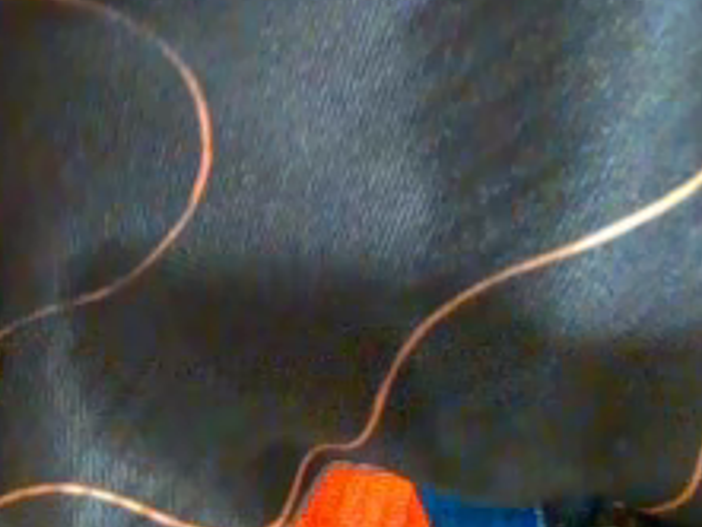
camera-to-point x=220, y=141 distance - 3 inches
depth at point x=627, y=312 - 3 inches
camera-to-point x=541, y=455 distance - 4 inches
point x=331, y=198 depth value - 3 inches
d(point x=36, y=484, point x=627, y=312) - 2 inches
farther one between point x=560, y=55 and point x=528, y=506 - point x=528, y=506
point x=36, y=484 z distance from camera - 4 inches
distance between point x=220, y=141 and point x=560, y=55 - 1 inch
